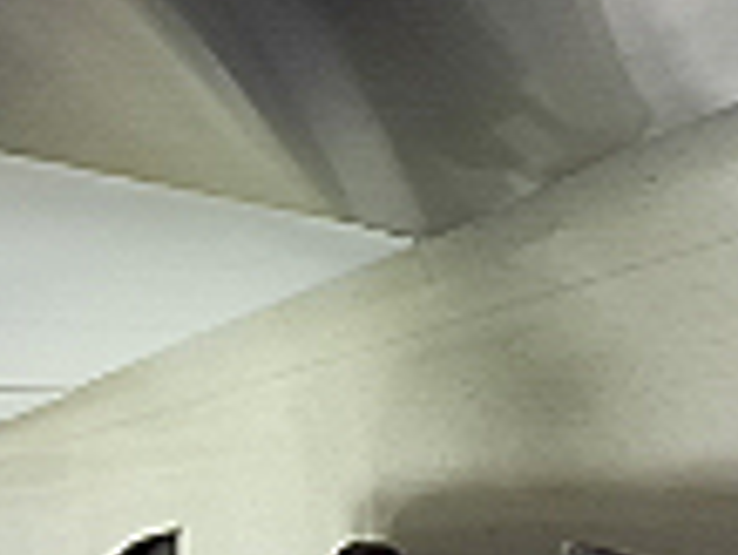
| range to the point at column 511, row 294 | 32.9 in. |
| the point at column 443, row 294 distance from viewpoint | 35.2 in. |
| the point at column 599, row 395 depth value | 30.0 in. |
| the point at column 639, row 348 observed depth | 29.3 in. |
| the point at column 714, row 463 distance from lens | 27.2 in. |
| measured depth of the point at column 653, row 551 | 27.8 in. |
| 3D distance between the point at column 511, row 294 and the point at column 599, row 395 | 6.5 in. |
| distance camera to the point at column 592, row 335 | 30.4 in. |
